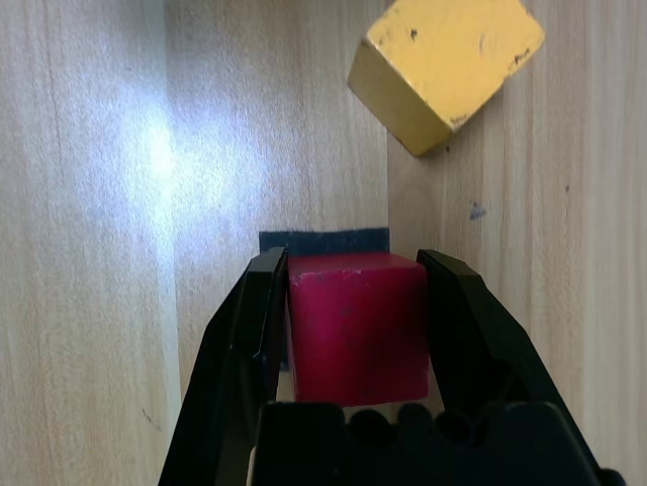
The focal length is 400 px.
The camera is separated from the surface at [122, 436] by 15.0 cm.
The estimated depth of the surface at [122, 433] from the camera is 15.0 cm.
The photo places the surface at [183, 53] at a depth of 14.8 cm.
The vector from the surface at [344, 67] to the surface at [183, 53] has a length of 6.1 cm.
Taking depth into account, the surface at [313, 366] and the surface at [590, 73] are 16.1 cm apart.
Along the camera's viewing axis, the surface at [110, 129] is 14.7 cm out.
